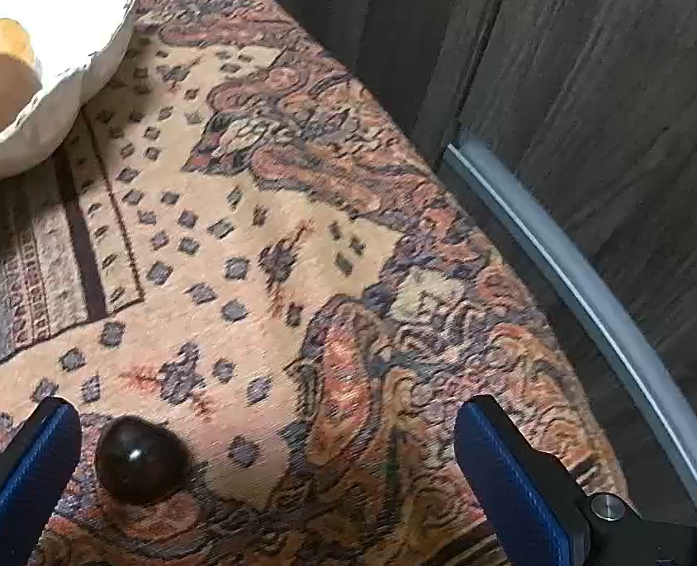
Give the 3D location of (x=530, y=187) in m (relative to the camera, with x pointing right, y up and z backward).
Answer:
(0.124, 0.062, -0.323)

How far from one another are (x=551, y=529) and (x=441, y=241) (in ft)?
0.54

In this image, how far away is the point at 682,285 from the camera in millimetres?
245

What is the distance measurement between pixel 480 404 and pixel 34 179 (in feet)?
0.70

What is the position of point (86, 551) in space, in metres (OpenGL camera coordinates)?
(-0.080, -0.089, -0.132)

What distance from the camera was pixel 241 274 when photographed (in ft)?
0.65

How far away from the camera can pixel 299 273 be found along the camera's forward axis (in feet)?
0.61

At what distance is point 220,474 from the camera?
157mm

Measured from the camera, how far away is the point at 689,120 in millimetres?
205

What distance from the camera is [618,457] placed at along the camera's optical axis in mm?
322

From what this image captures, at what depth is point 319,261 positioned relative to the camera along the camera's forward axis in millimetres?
189

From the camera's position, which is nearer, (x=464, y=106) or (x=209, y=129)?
(x=209, y=129)

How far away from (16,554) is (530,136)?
12.91 inches

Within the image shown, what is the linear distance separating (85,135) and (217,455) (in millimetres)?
171

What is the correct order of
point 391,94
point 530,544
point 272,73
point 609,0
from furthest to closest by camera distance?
point 391,94
point 272,73
point 609,0
point 530,544

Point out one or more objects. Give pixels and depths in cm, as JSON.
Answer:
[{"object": "round table", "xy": [343, 268], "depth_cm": 19.6}]

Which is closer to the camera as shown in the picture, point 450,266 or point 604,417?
point 450,266

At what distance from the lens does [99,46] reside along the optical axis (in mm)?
178
